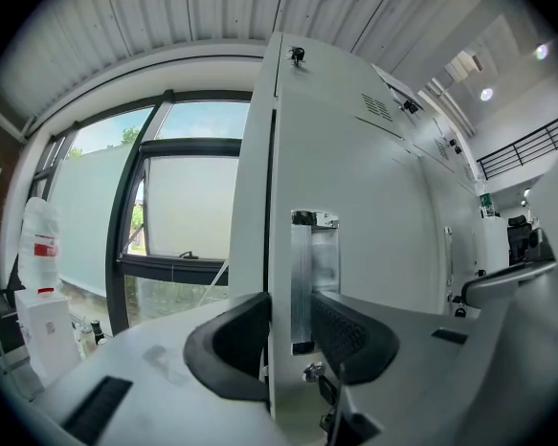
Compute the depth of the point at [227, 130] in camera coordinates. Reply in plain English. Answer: From the lens, the point at [227, 130] is about 100.9cm away.
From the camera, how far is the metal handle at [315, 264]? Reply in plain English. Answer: The metal handle at [315, 264] lies at roughly 11.0cm from the camera.
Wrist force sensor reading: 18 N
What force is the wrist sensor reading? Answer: The wrist force sensor reads 18 N.
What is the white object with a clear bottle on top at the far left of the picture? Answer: It looks like a water dispenser.
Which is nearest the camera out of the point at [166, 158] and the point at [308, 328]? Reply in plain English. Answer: Between the point at [308, 328] and the point at [166, 158], the nearer to the camera turns out to be the point at [308, 328].
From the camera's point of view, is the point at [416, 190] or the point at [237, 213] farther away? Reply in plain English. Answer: Of the point at [237, 213] and the point at [416, 190], the one farther from the camera is the point at [416, 190].
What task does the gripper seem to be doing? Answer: It seems to be reaching for the recessed handle area on a large pale cabinet, perhaps to open its door.
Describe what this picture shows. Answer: A wide-angle view shows a gripper with black fingertips in front of a tall pale cabinet, with dark-framed windows to the left and a black railing up on the right.
